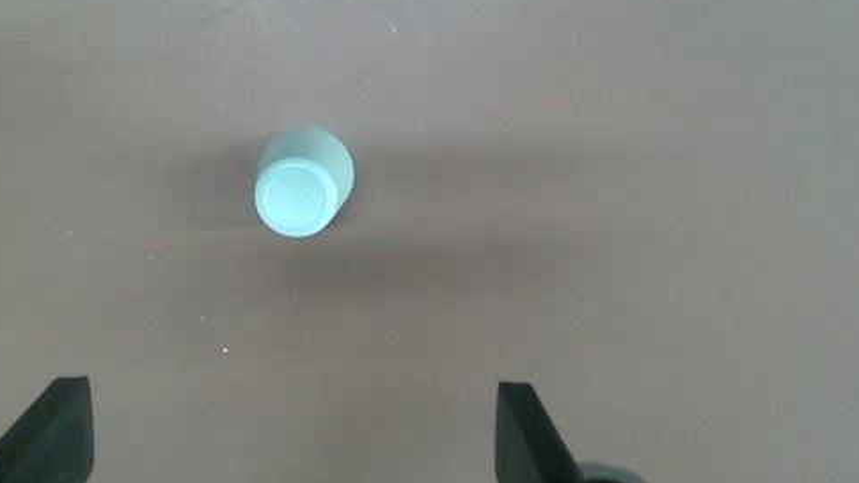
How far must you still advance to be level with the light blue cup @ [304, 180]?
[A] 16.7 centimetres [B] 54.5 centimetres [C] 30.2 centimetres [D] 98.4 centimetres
C
